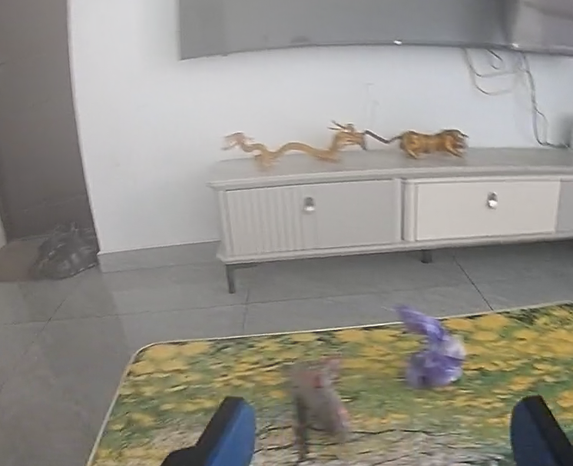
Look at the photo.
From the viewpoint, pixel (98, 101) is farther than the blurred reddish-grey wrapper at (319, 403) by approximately 1.3 meters.
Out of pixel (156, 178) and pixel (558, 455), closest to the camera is pixel (558, 455).
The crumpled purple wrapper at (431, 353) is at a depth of 0.4 meters.
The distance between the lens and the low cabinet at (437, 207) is 1.5 meters.
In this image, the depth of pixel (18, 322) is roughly 1.6 meters.
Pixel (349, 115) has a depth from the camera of 1.7 meters.
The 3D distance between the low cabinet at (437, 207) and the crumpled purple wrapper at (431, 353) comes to 1.2 meters.
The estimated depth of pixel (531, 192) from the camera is 1.5 meters.
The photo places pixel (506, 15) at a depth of 1.5 meters.
